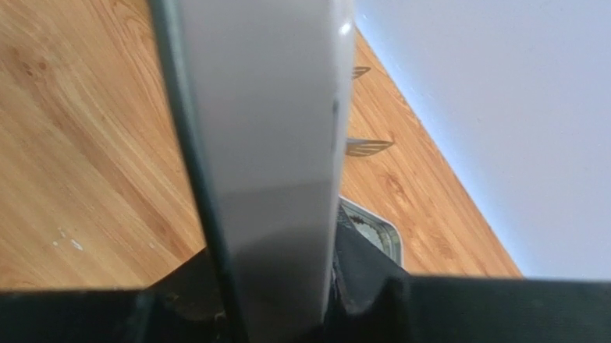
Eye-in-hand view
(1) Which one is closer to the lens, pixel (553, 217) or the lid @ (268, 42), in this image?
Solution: the lid @ (268, 42)
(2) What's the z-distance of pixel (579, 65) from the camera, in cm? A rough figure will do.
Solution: Somewhere near 64 centimeters.
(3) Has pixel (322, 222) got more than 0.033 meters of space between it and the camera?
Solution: Yes.
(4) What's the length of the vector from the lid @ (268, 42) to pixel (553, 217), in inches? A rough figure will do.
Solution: Best guess: 32 inches.
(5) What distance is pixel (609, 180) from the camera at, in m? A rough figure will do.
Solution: About 0.71 meters.
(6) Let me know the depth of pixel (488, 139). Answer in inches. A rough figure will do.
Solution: The camera is 29 inches from pixel (488, 139).
